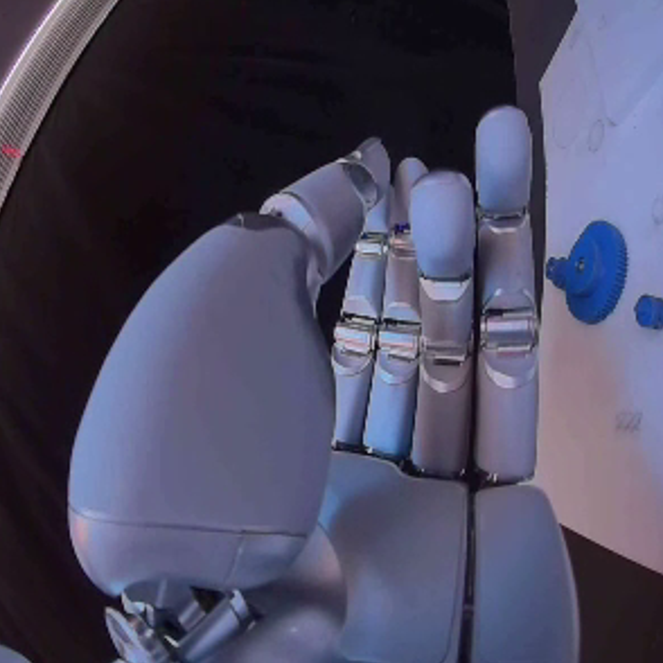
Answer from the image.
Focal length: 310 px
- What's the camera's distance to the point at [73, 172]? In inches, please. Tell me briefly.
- The z-distance from the camera to the point at [73, 172] is 31.2 in.
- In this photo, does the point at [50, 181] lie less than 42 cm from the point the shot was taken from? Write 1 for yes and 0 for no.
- 0
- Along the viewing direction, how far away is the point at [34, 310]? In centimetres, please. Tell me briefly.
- In camera coordinates, the point at [34, 310] has a depth of 73.3 cm.
